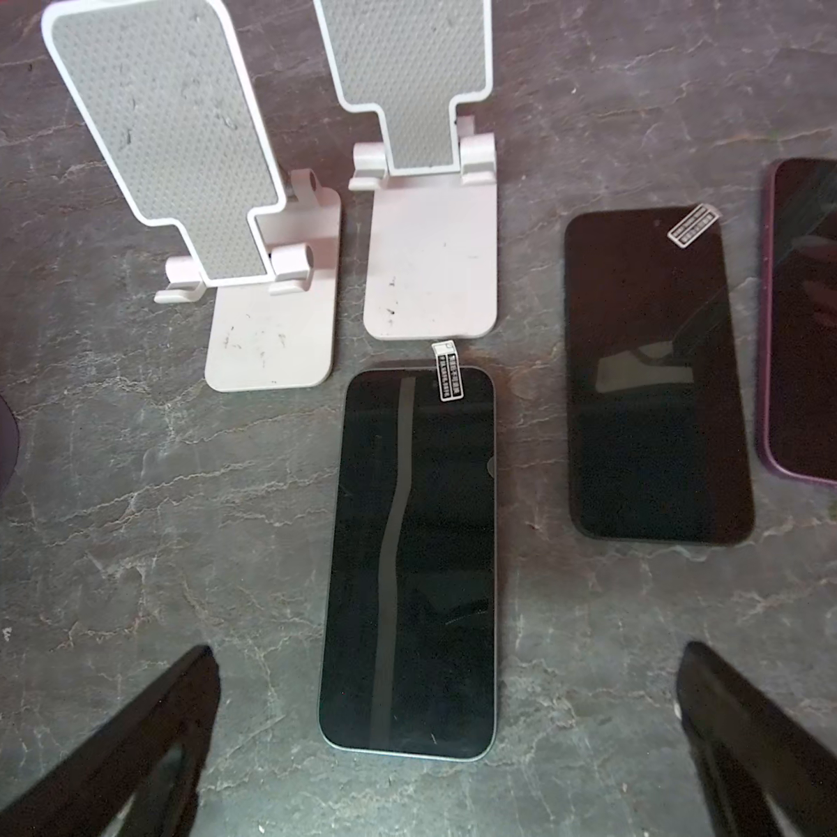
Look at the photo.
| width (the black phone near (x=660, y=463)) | 7 centimeters. |
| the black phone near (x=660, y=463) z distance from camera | 20 centimeters. |
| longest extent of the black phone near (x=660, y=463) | 15 centimeters. |
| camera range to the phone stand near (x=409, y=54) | 18 centimeters. |
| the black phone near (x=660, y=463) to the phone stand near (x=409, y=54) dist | 18 centimeters. |
